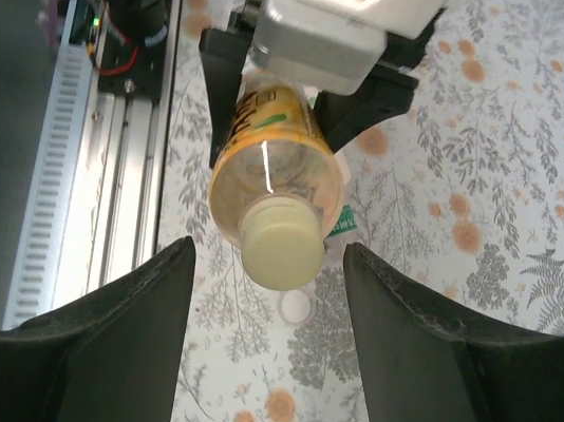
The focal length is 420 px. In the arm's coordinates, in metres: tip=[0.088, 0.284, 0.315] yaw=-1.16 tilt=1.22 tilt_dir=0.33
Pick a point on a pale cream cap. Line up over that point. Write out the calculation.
Pale cream cap: pixel (277, 249)
Going straight down, the gripper lands at: (268, 250)
Error right in the image ≈ 0.003 m
Error up in the image ≈ -0.001 m
Image right, in the arm's axes = (cos(yaw), sin(yaw)) = (cos(-1.16), sin(-1.16)) = (0.399, -0.917)
Image up, in the arm's axes = (-sin(yaw), cos(yaw)) = (0.917, 0.399)
Move = error right · image right + error up · image up = 0.003 · (0.399, -0.917) + (-0.001) · (0.917, 0.399) = (0.000, -0.003) m
Goal = tip + move = (0.088, 0.284) + (0.000, -0.003) = (0.088, 0.281) m
Distance to move = √(0.000² + (-0.003)²) = 0.003 m
Lined up before the move (within 0.02 m)? 0.003 < 0.02, so yes
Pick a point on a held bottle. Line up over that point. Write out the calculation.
Held bottle: pixel (298, 183)
Going straight down, the gripper lands at: (268, 250)
Error right in the image ≈ 0.015 m
Error up in the image ≈ 0.032 m
Image right, in the arm's axes = (cos(yaw), sin(yaw)) = (cos(-1.16), sin(-1.16)) = (0.399, -0.917)
Image up, in the arm's axes = (-sin(yaw), cos(yaw)) = (0.917, 0.399)
Move = error right · image right + error up · image up = 0.015 · (0.399, -0.917) + 0.032 · (0.917, 0.399) = (0.035, -0.001) m
Goal = tip + move = (0.088, 0.284) + (0.035, -0.001) = (0.123, 0.283) m
Distance to move = √(0.035² + (-0.001)²) = 0.035 m
Lined up before the move (within 0.02 m)? 0.035 ≥ 0.02, so no
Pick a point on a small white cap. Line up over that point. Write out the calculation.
Small white cap: pixel (295, 306)
Going straight down, the gripper lands at: (268, 250)
Error right in the image ≈ 0.099 m
Error up in the image ≈ 0.009 m (measured in the arm's xy plane; from this camera angle, the point appears below the landing spot)
Image right, in the arm's axes = (cos(yaw), sin(yaw)) = (cos(-1.16), sin(-1.16)) = (0.399, -0.917)
Image up, in the arm's axes = (-sin(yaw), cos(yaw)) = (0.917, 0.399)
Move = error right · image right + error up · image up = 0.099 · (0.399, -0.917) + 0.009 · (0.917, 0.399) = (0.048, -0.087) m
Goal = tip + move = (0.088, 0.284) + (0.048, -0.087) = (0.136, 0.197) m
Distance to move = √(0.048² + (-0.087)²) = 0.099 m
Lined up before the move (within 0.02 m)? 0.099 ≥ 0.02, so no
